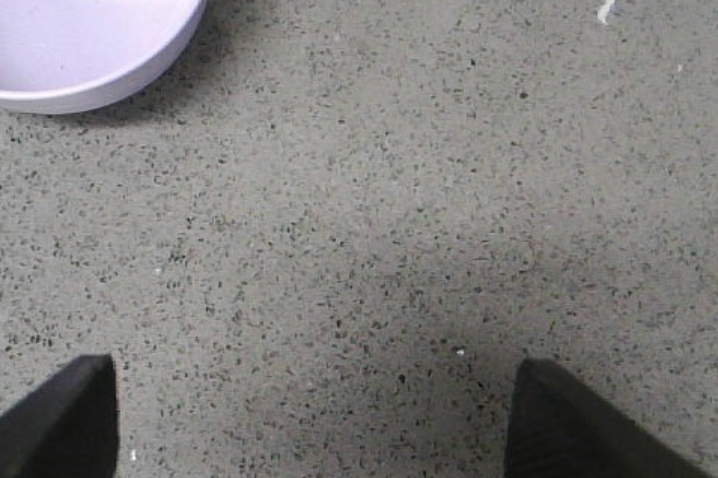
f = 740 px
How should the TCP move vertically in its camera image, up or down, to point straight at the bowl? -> Up
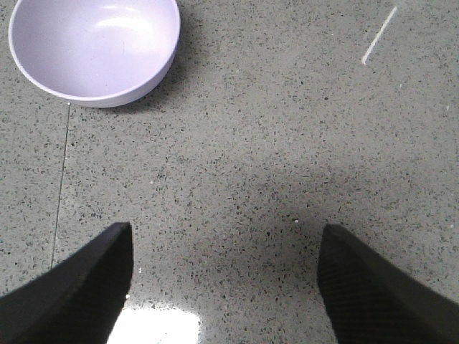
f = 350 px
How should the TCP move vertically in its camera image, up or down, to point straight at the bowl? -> Up
